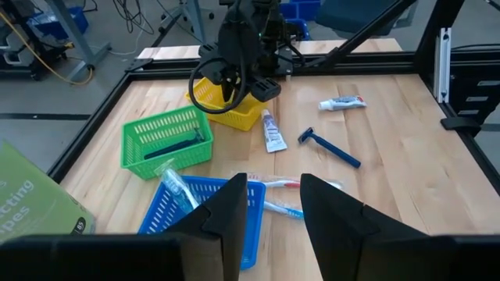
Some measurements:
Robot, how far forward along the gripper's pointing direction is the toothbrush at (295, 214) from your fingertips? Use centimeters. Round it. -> ~22 centimeters
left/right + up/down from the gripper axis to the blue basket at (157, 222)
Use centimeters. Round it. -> left: 14 centimeters and down: 17 centimeters
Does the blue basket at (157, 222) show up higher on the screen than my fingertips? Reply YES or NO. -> NO
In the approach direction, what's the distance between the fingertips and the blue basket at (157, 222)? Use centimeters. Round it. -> ~19 centimeters
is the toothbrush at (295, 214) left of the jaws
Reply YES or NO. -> NO
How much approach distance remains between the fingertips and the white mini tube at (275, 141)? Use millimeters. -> ~347 millimeters
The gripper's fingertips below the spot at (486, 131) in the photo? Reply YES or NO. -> YES
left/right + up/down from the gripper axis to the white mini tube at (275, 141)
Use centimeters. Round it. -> right: 3 centimeters and down: 10 centimeters
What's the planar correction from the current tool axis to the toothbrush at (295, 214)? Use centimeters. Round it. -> right: 5 centimeters and down: 17 centimeters
